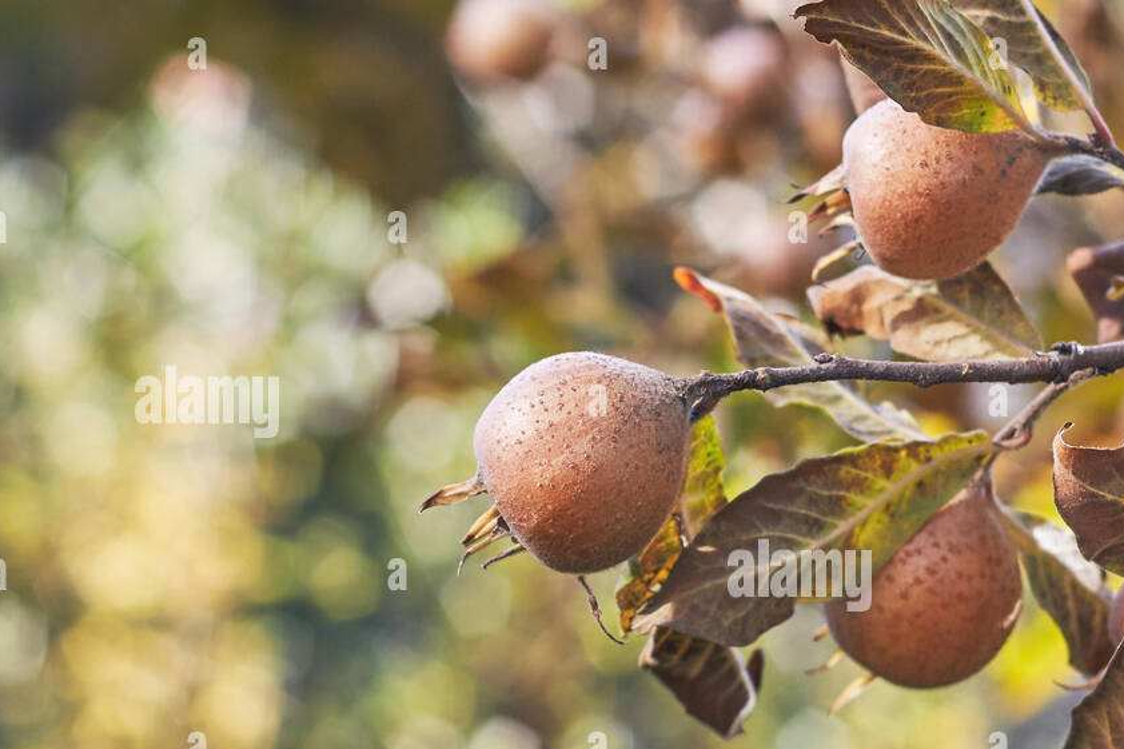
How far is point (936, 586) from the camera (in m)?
0.766
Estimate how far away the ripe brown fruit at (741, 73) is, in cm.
128.4
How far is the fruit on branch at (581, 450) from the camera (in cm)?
72.0
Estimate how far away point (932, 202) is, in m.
0.749
